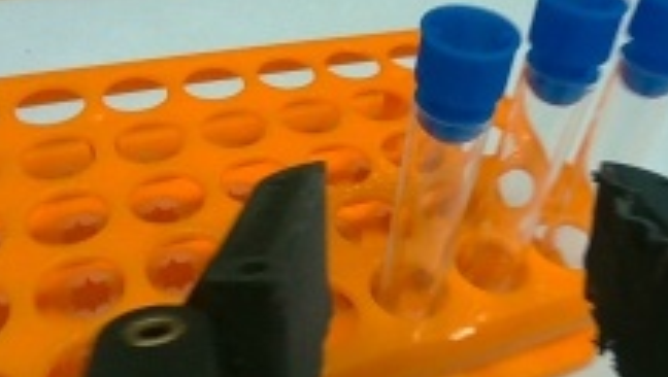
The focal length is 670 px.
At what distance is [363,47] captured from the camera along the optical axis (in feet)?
0.74

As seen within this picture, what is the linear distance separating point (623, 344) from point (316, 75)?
143 millimetres

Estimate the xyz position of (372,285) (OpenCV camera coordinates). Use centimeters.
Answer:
(0.9, 2.3, 15.5)

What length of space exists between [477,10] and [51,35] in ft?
0.80

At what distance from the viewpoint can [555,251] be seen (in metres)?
0.17

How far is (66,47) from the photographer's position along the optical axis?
296 mm

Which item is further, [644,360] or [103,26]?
[103,26]

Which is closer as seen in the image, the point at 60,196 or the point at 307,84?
the point at 60,196

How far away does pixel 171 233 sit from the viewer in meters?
0.16

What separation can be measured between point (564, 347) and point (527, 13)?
0.23 m

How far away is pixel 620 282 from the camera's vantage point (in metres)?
0.09

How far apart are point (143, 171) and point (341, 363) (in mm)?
74

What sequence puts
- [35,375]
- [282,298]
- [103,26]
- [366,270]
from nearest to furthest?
[282,298], [35,375], [366,270], [103,26]

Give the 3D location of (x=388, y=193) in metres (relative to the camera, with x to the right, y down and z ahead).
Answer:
(0.015, 0.001, 0.177)

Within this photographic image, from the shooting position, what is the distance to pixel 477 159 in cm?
12.2

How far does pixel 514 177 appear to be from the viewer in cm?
14.1

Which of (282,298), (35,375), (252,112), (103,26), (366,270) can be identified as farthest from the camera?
(103,26)

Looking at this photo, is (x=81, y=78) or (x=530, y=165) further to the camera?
(x=81, y=78)

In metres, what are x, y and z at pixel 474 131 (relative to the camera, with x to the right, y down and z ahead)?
(0.024, -0.010, 0.114)

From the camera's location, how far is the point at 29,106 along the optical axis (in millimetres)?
197

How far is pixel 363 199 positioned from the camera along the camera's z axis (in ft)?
0.57

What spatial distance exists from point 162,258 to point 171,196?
0.02 metres

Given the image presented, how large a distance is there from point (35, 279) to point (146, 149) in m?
0.05
